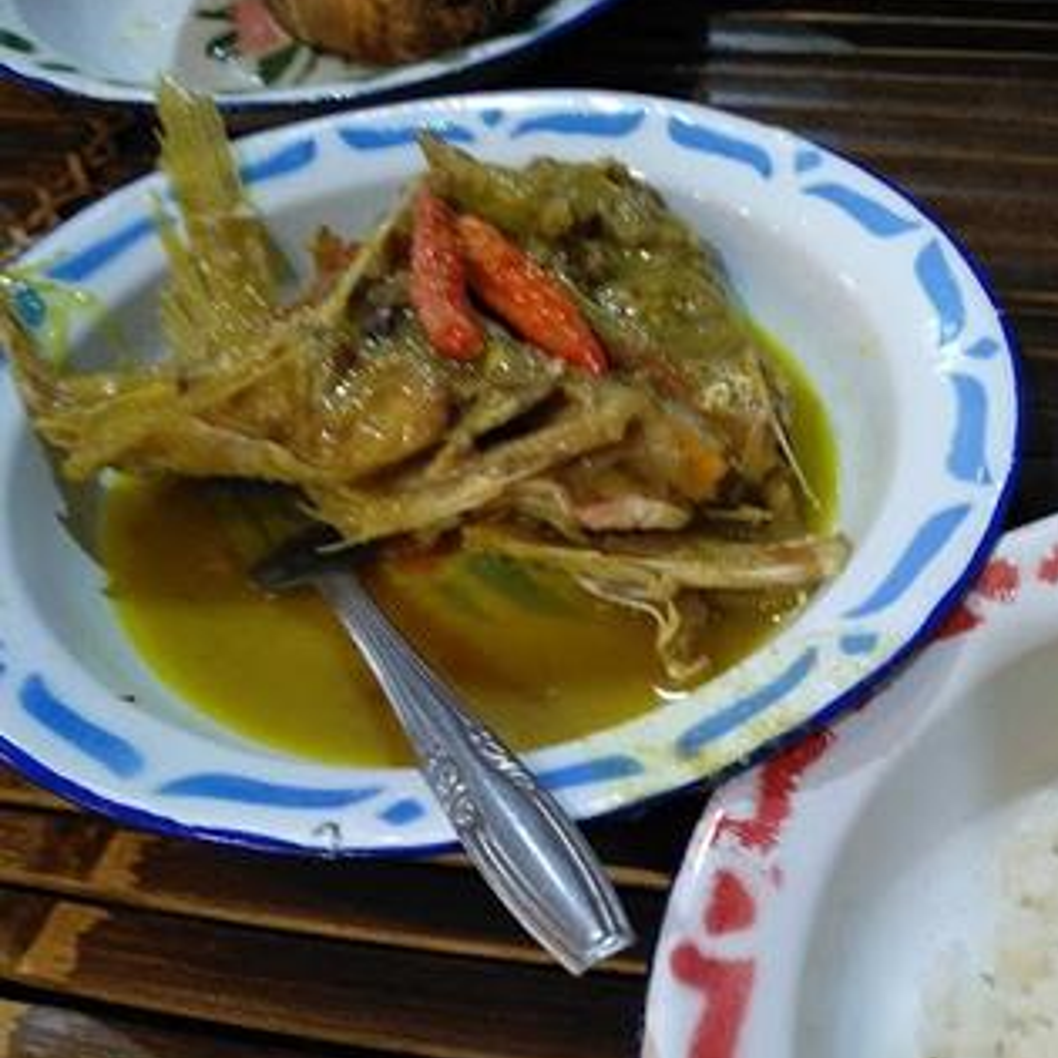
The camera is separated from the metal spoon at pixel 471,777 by 19.8in.
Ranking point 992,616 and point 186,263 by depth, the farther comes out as point 186,263.
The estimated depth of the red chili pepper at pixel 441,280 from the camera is 23.2in.
